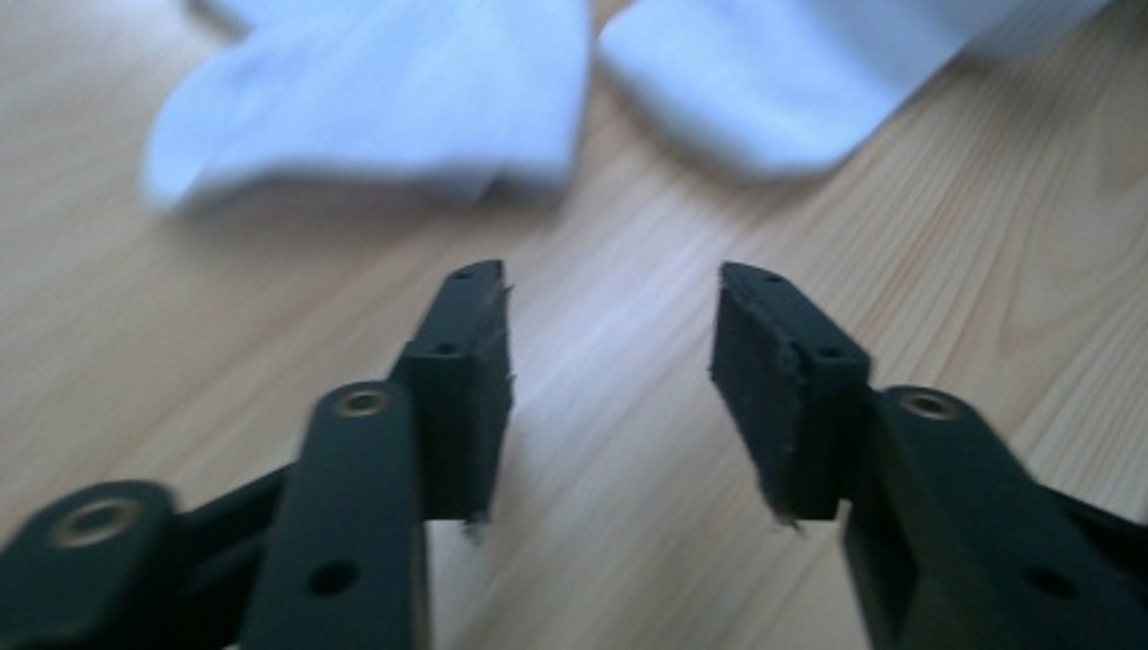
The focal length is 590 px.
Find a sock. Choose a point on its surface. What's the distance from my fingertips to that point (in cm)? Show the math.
Where the fingertips would meet: pixel (626, 335), depth ~ 11.2 cm
Sock: pixel (423, 93), depth ~ 16.5 cm
Ahead = object depth - fingertip depth = 16.5 - 11.2 = 5.3 cm
Right of the fingertips ~ -5.2 cm
Down from the fingertips ~ -6.7 cm
Total distance = sqrt(ahead**2 + right**2 + down**2) = sqrt(5.3**2 + (-5.2)**2 + (-6.7)**2) = 10.0 cm
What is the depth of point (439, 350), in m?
0.079
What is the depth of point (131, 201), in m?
0.155
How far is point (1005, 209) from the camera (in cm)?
16.9
